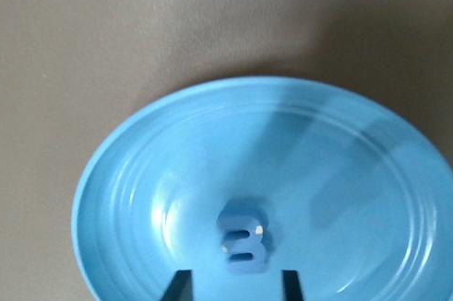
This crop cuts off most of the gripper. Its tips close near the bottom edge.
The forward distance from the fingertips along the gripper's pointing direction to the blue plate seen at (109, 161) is 0.4 in.
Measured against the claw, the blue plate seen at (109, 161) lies left.
